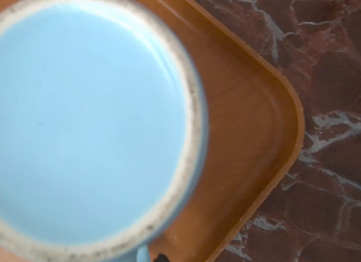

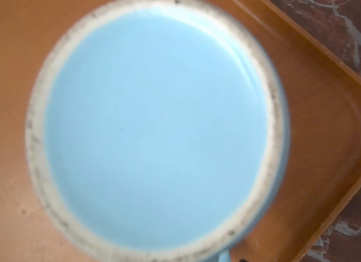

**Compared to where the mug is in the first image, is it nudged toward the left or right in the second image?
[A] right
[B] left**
[A] right

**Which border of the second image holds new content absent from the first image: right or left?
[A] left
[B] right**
[A] left

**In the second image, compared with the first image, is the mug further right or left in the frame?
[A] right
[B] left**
[A] right

